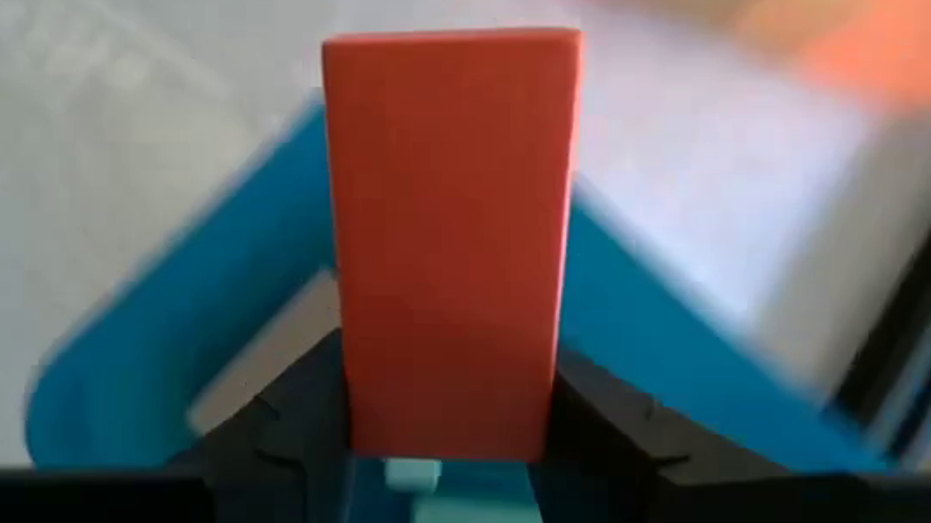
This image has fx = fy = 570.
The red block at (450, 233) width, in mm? 30 millimeters
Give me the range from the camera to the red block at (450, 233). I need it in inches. 2.9 inches
